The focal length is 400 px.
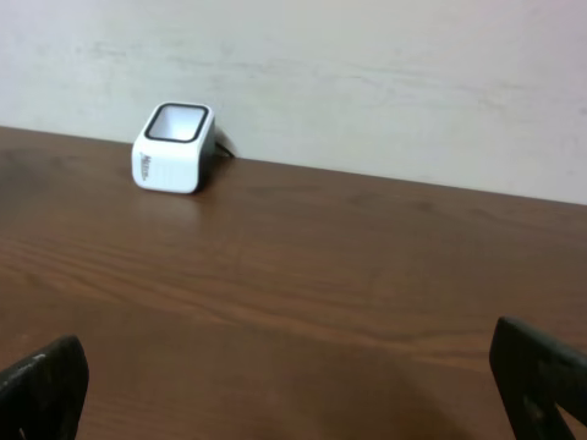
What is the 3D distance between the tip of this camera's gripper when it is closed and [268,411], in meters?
0.193

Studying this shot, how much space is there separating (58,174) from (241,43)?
31.1 centimetres

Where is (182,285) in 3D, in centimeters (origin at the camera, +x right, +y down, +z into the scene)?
(-10.2, 6.0, 36.2)

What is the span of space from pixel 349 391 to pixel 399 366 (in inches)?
1.90

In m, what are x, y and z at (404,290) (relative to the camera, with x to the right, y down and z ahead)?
(0.105, 0.067, 0.383)

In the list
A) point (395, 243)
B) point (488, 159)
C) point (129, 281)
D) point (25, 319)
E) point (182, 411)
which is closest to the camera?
point (182, 411)

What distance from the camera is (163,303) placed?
34.0 cm

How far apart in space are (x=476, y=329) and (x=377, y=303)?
85mm

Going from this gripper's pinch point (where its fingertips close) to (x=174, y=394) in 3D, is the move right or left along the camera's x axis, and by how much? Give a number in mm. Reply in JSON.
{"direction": "left", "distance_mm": 78}

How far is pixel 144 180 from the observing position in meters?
0.504

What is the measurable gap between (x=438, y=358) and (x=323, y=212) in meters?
0.233

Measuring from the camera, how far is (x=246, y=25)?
20.96 inches

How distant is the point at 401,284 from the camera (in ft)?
1.278

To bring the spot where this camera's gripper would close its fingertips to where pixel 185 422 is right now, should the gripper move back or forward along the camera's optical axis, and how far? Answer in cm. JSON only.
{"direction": "forward", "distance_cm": 15.7}

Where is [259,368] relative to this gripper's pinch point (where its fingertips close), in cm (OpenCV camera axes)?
(-2.1, 7.5, 19.8)

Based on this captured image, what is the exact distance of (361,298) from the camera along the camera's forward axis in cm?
36.7

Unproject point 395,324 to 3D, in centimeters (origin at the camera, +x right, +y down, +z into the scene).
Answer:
(8.7, 9.0, 34.3)

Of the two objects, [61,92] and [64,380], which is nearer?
[64,380]

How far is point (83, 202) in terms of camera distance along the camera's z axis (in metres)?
0.474

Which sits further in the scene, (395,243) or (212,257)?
(395,243)

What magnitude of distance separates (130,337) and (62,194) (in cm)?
27.2

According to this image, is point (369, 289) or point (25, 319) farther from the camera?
point (369, 289)

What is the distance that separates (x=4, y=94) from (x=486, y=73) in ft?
2.443

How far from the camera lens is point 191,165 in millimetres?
487

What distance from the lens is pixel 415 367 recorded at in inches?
12.01

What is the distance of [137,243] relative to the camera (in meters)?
0.412

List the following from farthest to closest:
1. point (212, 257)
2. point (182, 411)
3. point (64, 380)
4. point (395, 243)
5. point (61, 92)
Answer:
point (61, 92)
point (395, 243)
point (212, 257)
point (182, 411)
point (64, 380)
